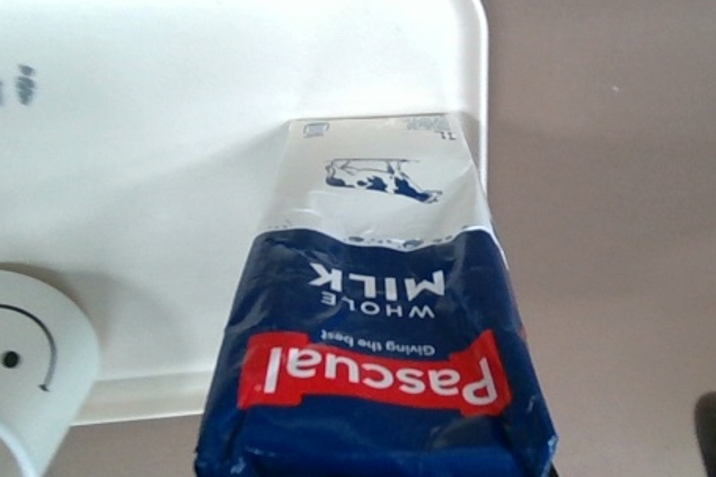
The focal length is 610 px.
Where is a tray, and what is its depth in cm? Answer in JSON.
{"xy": [107, 105], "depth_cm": 26.0}
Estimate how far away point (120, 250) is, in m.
0.29
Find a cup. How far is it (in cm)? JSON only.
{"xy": [10, 350], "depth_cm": 24.8}
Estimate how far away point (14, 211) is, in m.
0.28
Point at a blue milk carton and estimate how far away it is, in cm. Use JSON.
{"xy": [377, 444], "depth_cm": 11.9}
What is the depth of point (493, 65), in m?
0.27
